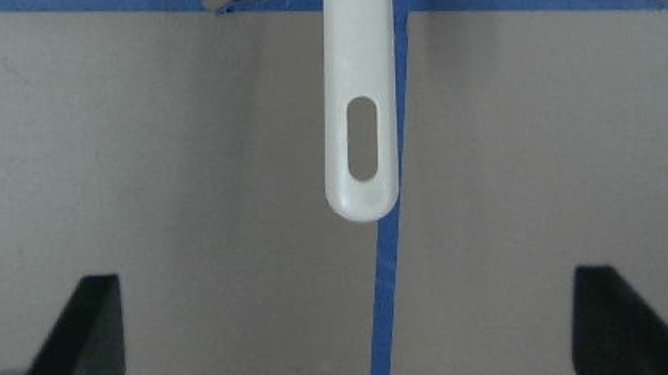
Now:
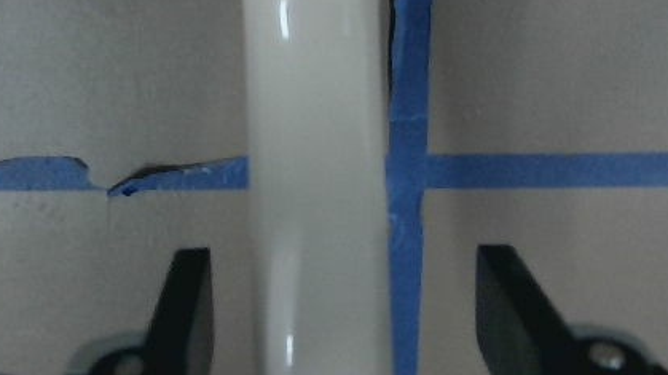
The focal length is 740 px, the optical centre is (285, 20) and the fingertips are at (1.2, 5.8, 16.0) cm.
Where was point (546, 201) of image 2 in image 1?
[480, 20]
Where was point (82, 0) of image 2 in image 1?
out of view
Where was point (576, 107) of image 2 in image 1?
out of view
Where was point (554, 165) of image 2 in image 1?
out of view
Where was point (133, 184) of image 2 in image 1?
[231, 6]
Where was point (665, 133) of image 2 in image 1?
out of view
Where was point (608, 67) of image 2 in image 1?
out of view
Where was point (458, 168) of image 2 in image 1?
out of view
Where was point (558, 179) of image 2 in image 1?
[488, 5]
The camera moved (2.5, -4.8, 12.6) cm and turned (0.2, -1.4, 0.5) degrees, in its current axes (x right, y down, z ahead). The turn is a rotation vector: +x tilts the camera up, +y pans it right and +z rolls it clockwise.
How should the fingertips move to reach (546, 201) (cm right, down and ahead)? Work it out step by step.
Same point in image 1: (480, 20)
Lens distortion: small
Corrected for the turn = (480, 20) rotated by (-0.2, 1.4, -0.5) degrees = (499, 21)
Parallax in y = 21 - 201 = -180 px
Pixels from centre = 21 - 20 = 1 px
Depth = (focal length * move down - pixels from centre * move ahead) / parallax = (740 * (-4.8) - 1 * 12.6) / (-180) = (-3552 - 12.6) / (-180) = -3564.6 / (-180) = 19.8 cm
Right of the camera = (x - centre x) * depth / focal length = (546 - 285) * 19.8 / 740 = 7.0 cm
Down from the camera = (y - centre y) * depth / focal length = (201 - 20) * 19.8 / 740 = 4.8 cm
Offset = (right, down, depth) - fingertips = (7.0, 4.8, 19.8) - (1.2, 5.8, 16.0) = (5.8, -1.0, 3.8) cm
If I closed now, would that point be between the fingertips? no
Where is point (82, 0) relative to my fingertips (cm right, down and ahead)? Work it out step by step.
Same point in image 1: out of view, so can't triangulate
Depth by eye ≈ 18.3 cm
Right of the camera = (x - centre x) * depth / focal length = (82 - 285) * 18.3 / 740 = -5.0 cm
Down from the camera = (y - centre y) * depth / focal length = (0 - 20) * 18.3 / 740 = -0.5 cm
Offset = (right, down, depth) - fingertips = (-5.0, -0.5, 18.3) - (1.2, 5.8, 16.0) = (-6.2, -6.3, 2.3) cm
If I closed now, would that point be between the fingertips? no
